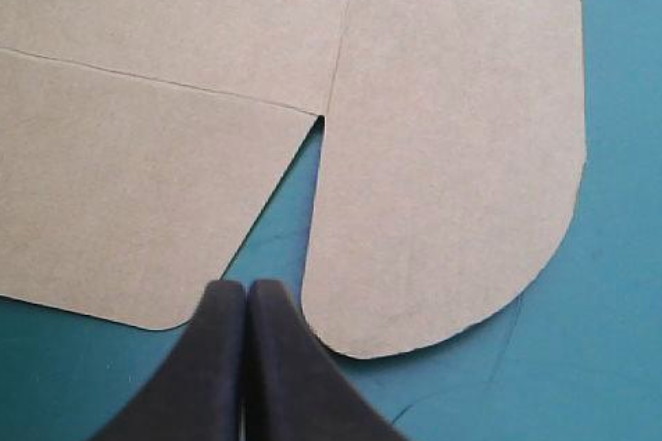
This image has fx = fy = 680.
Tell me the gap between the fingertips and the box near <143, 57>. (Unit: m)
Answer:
That's about 0.159 meters.
